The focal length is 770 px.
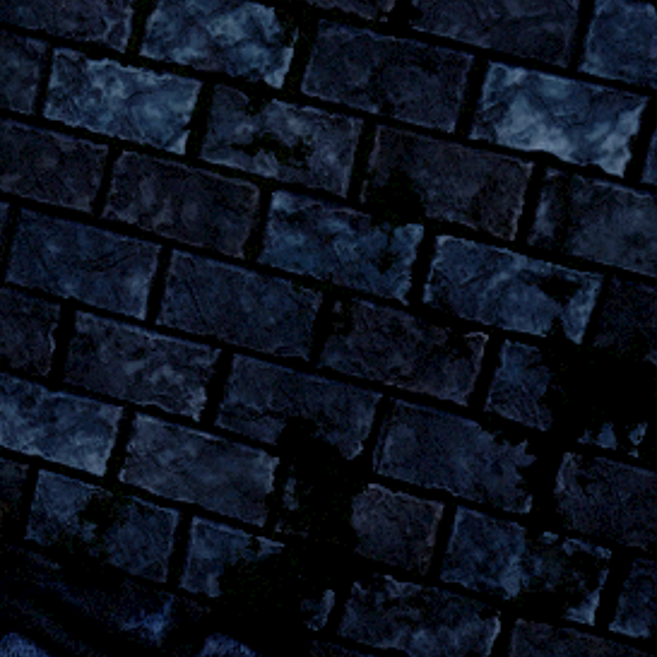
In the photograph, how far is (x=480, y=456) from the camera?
68.3 inches

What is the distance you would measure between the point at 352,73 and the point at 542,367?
0.77 meters

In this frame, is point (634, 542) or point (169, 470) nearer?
point (634, 542)

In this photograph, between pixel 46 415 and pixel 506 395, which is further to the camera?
pixel 46 415

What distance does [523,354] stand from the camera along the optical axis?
1.68 metres

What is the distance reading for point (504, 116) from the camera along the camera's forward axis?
160cm

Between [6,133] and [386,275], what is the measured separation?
940mm

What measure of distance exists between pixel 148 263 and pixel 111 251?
89mm

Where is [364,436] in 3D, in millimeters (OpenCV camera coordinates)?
(86, 232, 1770)

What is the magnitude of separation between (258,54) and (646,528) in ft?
4.41

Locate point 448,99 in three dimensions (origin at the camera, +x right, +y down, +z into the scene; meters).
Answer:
(0.26, -0.50, 1.62)

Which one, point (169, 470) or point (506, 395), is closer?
point (506, 395)

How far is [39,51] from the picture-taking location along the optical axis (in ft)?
5.73

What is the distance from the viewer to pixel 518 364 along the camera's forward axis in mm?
1688

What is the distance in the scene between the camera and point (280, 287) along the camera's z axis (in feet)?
5.72

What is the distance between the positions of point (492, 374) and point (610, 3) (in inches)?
33.0

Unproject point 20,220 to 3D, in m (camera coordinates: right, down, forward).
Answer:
(-0.71, -0.26, 1.82)

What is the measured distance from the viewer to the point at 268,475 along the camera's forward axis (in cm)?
182

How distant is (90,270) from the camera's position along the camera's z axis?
71.2 inches

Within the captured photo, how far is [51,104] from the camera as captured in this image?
176 cm

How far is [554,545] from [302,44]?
1.24m
